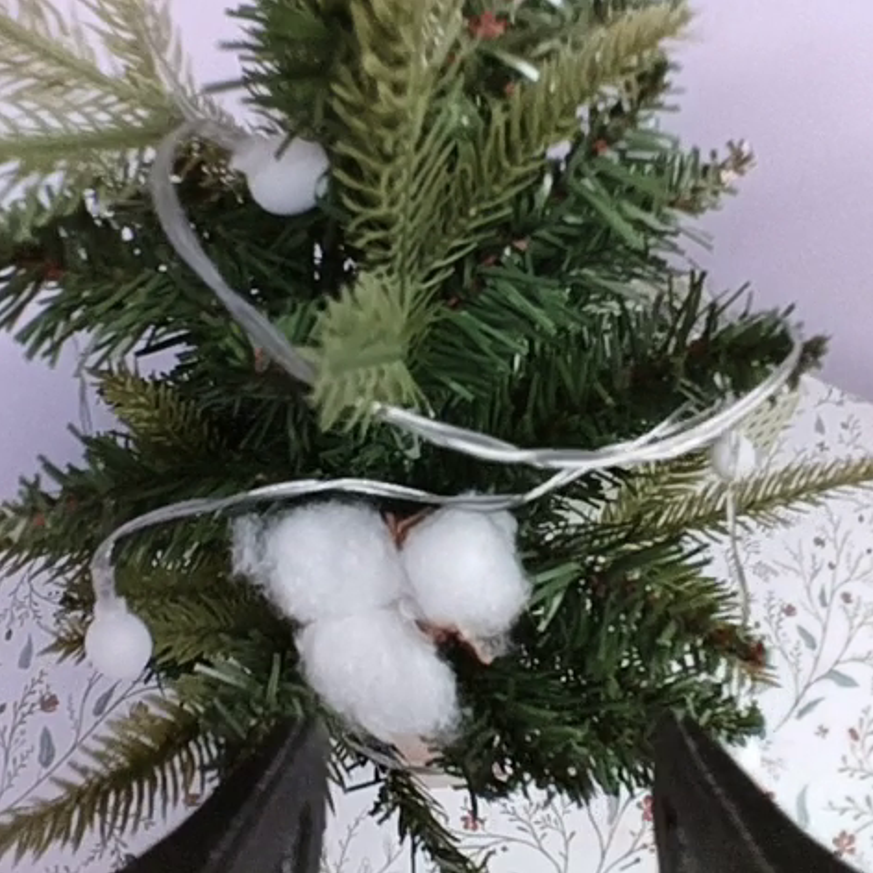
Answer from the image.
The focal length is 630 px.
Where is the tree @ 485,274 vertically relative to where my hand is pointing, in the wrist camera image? That's 59 mm up, gripper frame.
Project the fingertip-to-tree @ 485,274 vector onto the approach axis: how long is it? 76 mm forward.
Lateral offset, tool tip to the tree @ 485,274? Best guess: 1 mm left.
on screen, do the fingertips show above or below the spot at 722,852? In the picture, the fingertips are above the spot at 722,852.
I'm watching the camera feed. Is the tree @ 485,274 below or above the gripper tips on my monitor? In the photo, the tree @ 485,274 is above the gripper tips.
